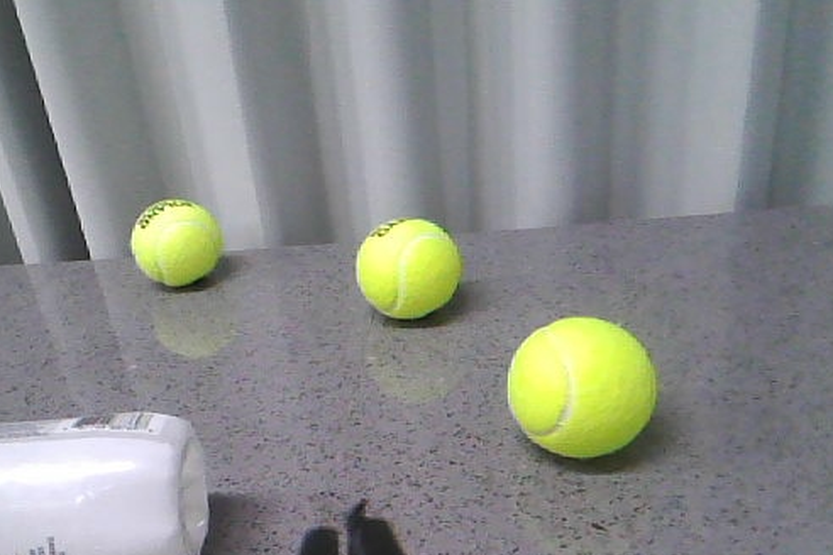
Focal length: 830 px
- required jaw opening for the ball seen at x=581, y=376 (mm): 64
